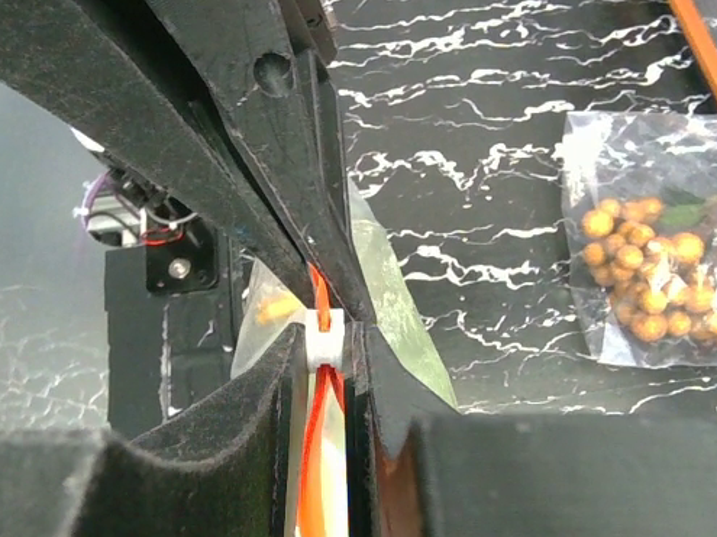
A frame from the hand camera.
From the viewpoint, pixel (407, 5) is farther than pixel (691, 355) by approximately 8.0 inches.
Looking at the white slider at (322, 339) and pixel (635, 249), the camera sits closer to the white slider at (322, 339).
In camera coordinates, pixel (102, 35) has a depth of 3.8 inches.
The depth of pixel (120, 201) is 22.9 inches.
In camera coordinates, pixel (533, 93) has a depth of 24.6 inches.
The direct distance between the white slider at (322, 339) and pixel (691, 355) works out to 17.6 inches.
The distance separating pixel (643, 51) and pixel (102, 35) is roughly 27.0 inches.
